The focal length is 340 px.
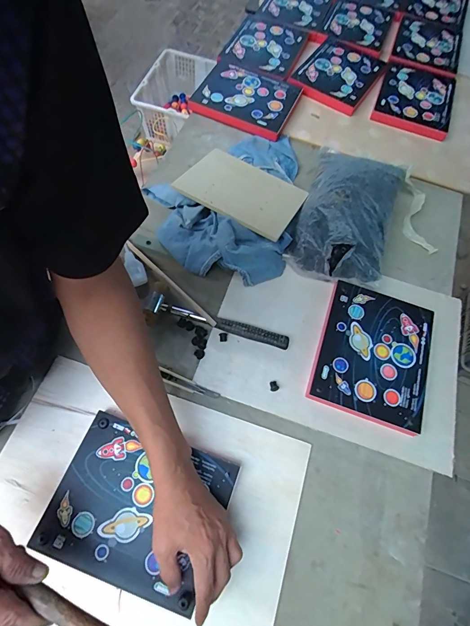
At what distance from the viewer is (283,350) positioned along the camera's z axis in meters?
0.54

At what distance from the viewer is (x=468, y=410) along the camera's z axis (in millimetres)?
1246

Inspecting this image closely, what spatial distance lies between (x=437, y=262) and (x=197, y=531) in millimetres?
606

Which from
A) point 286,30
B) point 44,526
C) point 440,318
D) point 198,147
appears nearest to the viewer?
point 44,526

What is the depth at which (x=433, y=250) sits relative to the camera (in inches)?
24.86

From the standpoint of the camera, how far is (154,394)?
385mm

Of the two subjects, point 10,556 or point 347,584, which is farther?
point 347,584

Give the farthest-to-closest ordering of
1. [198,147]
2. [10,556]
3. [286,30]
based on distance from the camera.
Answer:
1. [286,30]
2. [198,147]
3. [10,556]

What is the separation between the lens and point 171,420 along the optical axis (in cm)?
40.2

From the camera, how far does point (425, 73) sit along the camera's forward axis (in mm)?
827

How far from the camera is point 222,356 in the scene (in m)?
0.53

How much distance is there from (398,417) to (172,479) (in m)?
0.33

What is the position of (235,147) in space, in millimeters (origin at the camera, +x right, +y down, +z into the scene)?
(0, -344, 700)

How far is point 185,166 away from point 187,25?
2159 mm

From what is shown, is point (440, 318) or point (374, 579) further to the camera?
point (440, 318)

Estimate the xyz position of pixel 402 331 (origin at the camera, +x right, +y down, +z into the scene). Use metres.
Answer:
(0.270, 0.030, 0.545)

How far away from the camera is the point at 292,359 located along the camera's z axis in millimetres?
532

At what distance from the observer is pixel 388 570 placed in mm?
431

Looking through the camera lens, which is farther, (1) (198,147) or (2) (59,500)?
(1) (198,147)

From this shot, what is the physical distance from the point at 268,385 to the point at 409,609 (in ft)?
1.04

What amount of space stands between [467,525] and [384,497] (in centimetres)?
93.7

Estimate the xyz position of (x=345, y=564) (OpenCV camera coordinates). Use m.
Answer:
(0.140, 0.320, 0.430)

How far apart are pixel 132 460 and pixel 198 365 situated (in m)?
0.16
